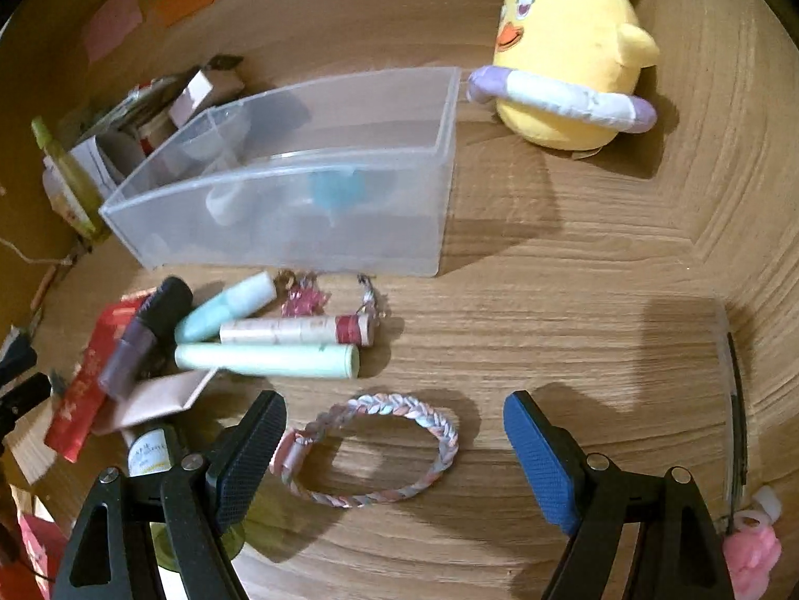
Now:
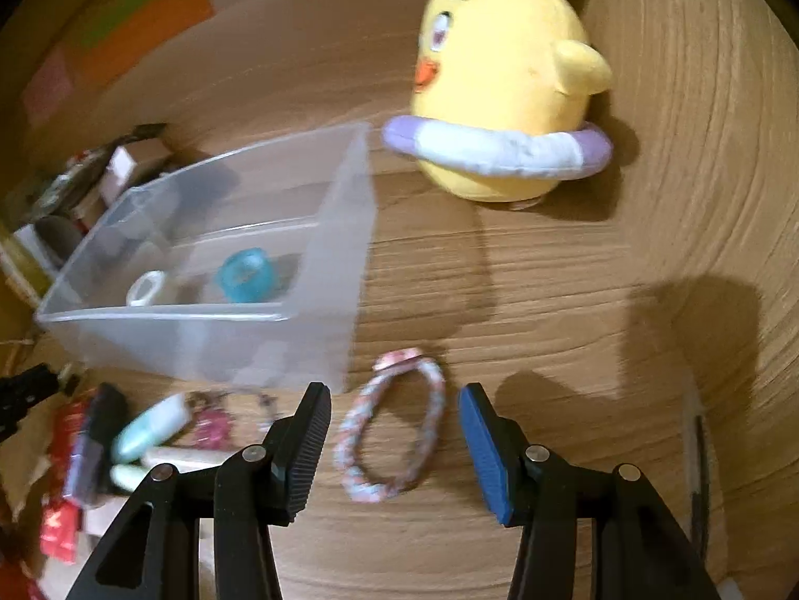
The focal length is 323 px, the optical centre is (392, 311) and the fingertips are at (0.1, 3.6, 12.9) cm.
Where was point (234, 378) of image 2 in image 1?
[325, 264]
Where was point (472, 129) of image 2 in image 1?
[552, 80]
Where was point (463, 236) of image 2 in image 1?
[532, 171]
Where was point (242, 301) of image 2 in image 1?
[331, 206]
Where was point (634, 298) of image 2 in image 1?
[670, 236]
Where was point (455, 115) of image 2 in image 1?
[535, 70]
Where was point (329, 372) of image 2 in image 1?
[427, 258]
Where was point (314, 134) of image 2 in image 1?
[404, 72]
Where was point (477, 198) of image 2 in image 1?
[544, 143]
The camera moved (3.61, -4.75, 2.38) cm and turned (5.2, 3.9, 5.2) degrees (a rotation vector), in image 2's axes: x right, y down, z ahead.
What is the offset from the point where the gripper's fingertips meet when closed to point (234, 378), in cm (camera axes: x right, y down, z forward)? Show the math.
In image 1: (325, 264)
Lens distortion: too large to triangulate
Depth by eye ≈ 15.6 cm
Right of the camera ≈ -8.5 cm
Down from the camera ≈ 3.6 cm
From the fingertips = (right, down, depth) − fingertips = (-8.5, 3.6, 15.6) − (0.1, 3.6, 12.9) = (-8.6, 0.0, 2.7) cm
If I closed now, would that point be between the fingertips? no
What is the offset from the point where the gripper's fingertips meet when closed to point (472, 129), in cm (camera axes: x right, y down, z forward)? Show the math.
In image 1: (552, 80)
Lens distortion: too large to triangulate
Depth by eye ≈ 14.3 cm
Right of the camera ≈ 4.1 cm
Down from the camera ≈ -9.3 cm
From the fingertips = (right, down, depth) − fingertips = (4.1, -9.3, 14.3) − (0.1, 3.6, 12.9) = (4.0, -12.9, 1.4) cm
If I closed now, would that point be between the fingertips? no
